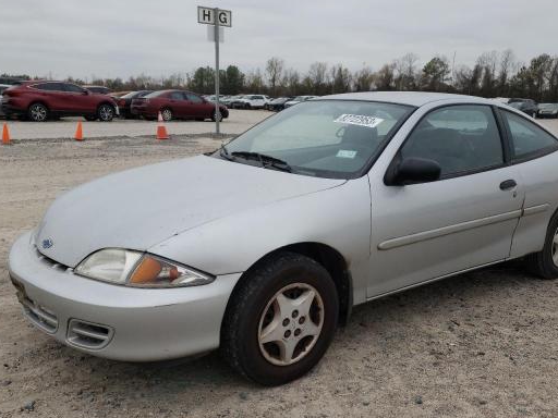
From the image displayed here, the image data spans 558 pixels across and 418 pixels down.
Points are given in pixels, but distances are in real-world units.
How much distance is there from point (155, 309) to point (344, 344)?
139cm

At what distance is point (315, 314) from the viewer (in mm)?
3018

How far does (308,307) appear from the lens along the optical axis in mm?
2930

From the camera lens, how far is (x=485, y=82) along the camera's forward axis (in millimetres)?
73080

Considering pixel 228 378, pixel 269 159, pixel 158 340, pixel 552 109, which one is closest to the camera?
pixel 158 340

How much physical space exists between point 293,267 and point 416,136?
1330 mm

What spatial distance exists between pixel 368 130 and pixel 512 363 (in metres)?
1.64

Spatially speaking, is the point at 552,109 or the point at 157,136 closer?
the point at 157,136

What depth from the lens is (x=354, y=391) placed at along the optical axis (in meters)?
2.91

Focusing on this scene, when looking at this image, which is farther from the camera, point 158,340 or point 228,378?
point 228,378

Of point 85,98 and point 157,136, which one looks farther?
point 85,98

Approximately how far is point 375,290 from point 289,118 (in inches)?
61.8

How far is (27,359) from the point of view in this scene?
10.4 ft

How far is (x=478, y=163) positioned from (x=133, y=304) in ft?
8.31

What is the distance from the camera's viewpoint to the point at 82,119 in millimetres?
23699

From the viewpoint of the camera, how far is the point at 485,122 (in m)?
4.10

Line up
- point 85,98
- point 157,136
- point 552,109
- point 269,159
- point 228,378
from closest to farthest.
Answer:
point 228,378
point 269,159
point 157,136
point 85,98
point 552,109

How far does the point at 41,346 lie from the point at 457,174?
2743mm

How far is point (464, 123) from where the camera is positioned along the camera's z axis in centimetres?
394

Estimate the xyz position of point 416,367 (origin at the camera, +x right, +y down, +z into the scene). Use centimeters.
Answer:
(78, 89, 317)

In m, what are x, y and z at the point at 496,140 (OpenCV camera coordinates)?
(1.57, -0.49, 4.07)

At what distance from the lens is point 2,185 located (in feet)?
26.1

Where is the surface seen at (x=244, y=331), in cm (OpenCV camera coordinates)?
(-16, 58, 268)
